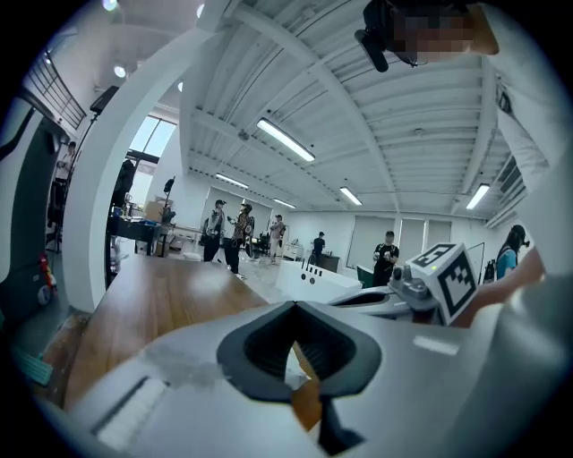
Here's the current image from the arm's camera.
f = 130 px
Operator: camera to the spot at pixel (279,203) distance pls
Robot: ~490.5 centimetres
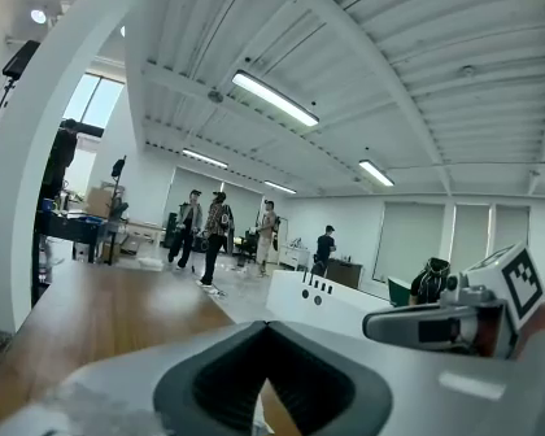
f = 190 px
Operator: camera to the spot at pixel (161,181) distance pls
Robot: ~508.1 centimetres
